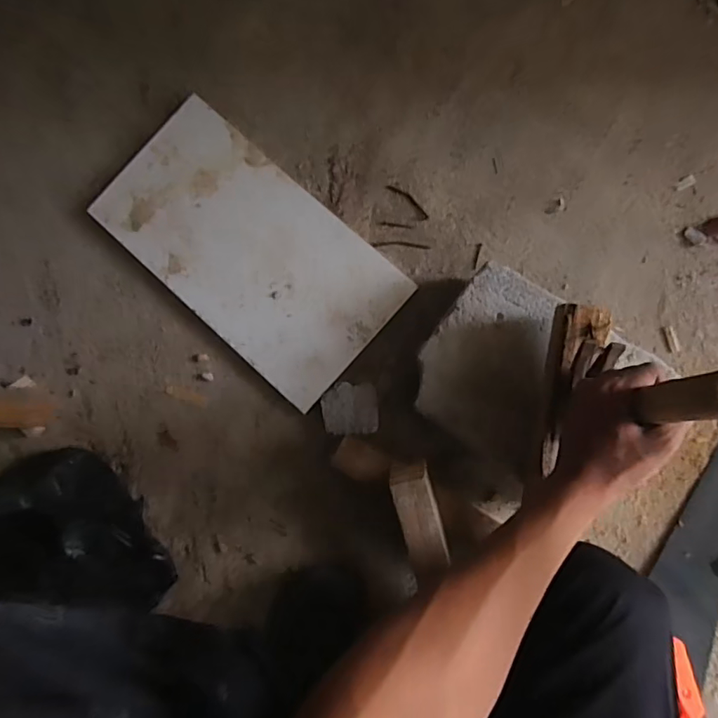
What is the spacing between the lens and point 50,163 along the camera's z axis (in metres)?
0.702

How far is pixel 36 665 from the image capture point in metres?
0.222

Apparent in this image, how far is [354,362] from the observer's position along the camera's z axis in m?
0.641

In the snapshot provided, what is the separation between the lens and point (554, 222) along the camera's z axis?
2.136 feet

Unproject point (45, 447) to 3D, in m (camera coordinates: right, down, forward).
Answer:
(-0.412, 0.117, 0.659)

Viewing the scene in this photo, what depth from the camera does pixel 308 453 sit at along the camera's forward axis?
633 millimetres

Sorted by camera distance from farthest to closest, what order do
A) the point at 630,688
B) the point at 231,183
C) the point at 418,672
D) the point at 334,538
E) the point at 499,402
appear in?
the point at 231,183
the point at 334,538
the point at 499,402
the point at 630,688
the point at 418,672

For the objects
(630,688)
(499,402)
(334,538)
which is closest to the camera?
(630,688)

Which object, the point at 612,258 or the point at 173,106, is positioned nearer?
the point at 612,258

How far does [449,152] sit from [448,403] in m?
0.348

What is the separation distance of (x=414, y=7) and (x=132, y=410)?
0.679m

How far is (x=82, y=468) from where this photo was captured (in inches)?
25.18

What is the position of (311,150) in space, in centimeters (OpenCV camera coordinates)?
(-6.6, -28.9, 69.2)

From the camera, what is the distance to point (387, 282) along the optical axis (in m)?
0.644

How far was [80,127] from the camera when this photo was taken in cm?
71.5

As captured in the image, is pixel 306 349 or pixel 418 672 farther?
pixel 306 349

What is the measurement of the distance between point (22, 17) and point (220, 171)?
16.85 inches

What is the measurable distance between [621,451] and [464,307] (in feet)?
0.845

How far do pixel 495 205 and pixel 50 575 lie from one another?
685 millimetres

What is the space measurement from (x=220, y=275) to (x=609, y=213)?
514mm

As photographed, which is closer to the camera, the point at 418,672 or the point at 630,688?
the point at 418,672

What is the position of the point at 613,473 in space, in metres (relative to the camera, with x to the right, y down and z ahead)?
(0.186, 0.083, 0.364)

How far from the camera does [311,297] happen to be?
650 millimetres
